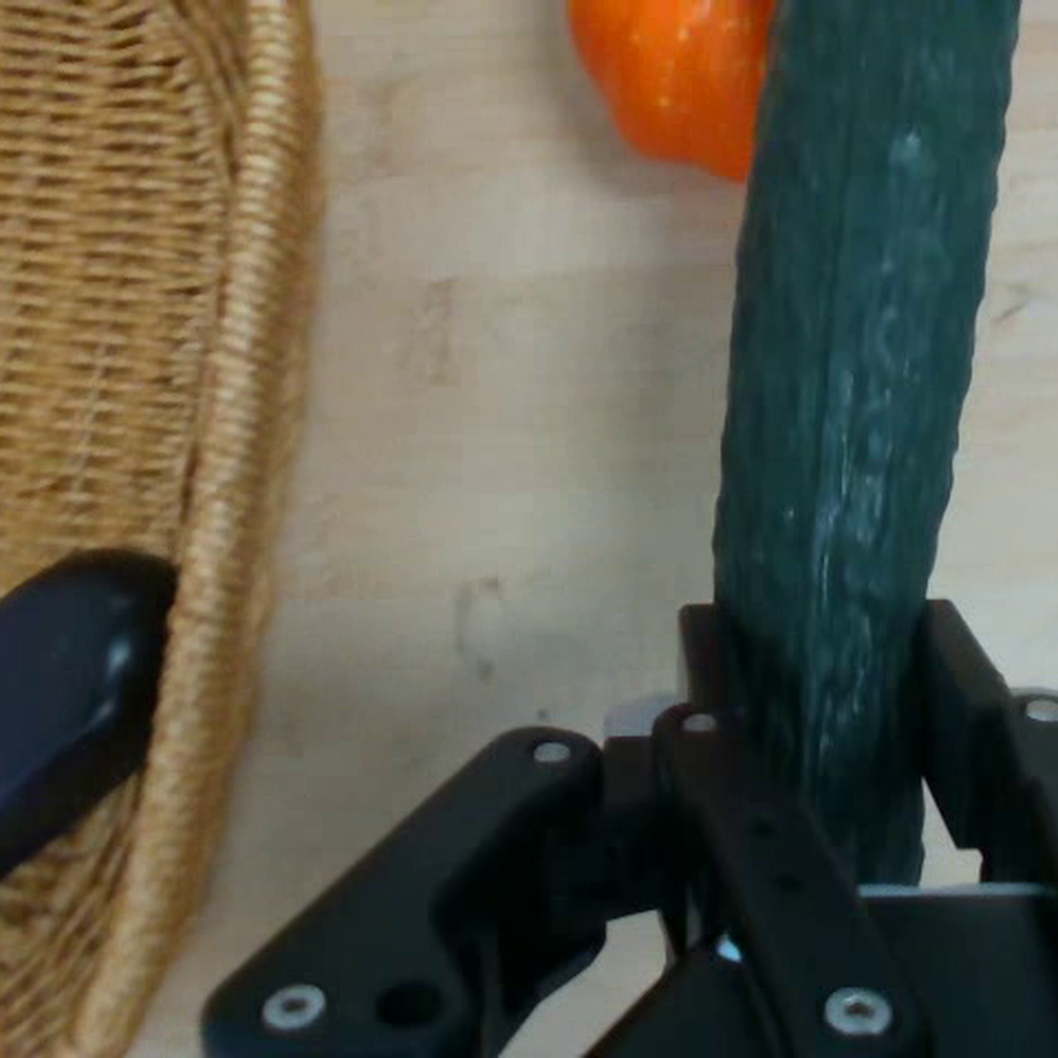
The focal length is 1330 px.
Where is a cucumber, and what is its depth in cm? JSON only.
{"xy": [880, 133], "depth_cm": 17.2}
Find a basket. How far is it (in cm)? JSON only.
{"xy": [106, 155], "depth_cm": 31.3}
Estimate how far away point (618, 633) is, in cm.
28.9
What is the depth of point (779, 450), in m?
0.180
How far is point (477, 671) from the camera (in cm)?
29.3
